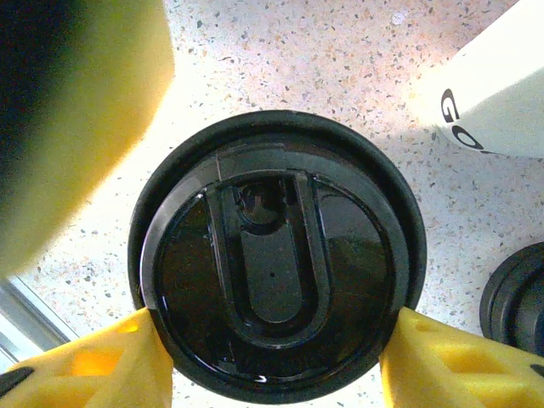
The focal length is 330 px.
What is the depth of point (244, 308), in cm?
8.5
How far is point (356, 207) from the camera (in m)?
0.08
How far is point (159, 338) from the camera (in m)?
0.08
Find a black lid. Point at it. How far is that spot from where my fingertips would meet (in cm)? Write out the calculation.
Where the fingertips would meet: at (278, 331), depth ~ 9.3 cm
Black lid: at (280, 268), depth ~ 8.3 cm
Ahead = object depth - fingertip depth = 8.3 - 9.3 = -1.0 cm
Right of the fingertips ~ 0.1 cm
Down from the fingertips ~ -1.9 cm
Distance = sqrt(ahead**2 + right**2 + down**2) = sqrt((-1.0)**2 + 0.1**2 + (-1.9)**2) = 2.1 cm
